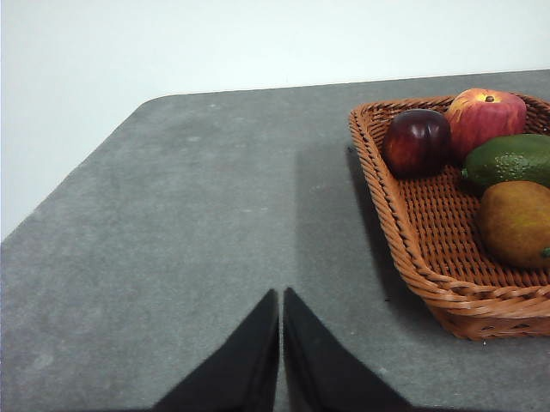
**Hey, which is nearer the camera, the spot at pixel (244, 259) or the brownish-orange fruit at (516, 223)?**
the brownish-orange fruit at (516, 223)

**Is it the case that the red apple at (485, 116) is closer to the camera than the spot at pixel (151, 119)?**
yes

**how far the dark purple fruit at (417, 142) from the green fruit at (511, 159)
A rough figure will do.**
76 mm

